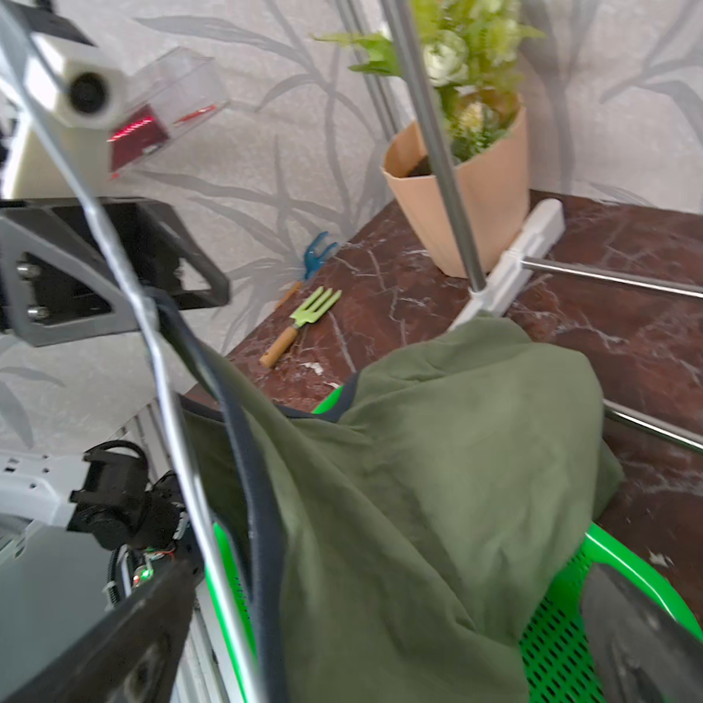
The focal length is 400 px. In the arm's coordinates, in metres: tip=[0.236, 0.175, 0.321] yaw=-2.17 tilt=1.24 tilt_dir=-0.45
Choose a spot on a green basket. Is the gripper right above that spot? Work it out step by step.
Green basket: at (563, 679)
Where the gripper would land: (517, 676)
Error right in the image ≈ 0.015 m
Error up in the image ≈ 0.009 m
Image right, in the arm's axes = (cos(yaw), sin(yaw)) = (cos(-2.17), sin(-2.17)) = (-0.564, -0.826)
Image up, in the arm's axes = (-sin(yaw), cos(yaw)) = (0.826, -0.564)
Move = error right * image right + error up * image up = 0.015 * (-0.564, -0.826) + 0.009 * (0.826, -0.564) = (-0.001, -0.017) m
Goal = tip + move = (0.236, 0.175) + (-0.001, -0.017) = (0.235, 0.158) m
Length of the move = sqrt((-0.001)^2 + (-0.017)^2) = 0.017 m
Lined up (within 0.02 m)? 0.017 < 0.02, so yes
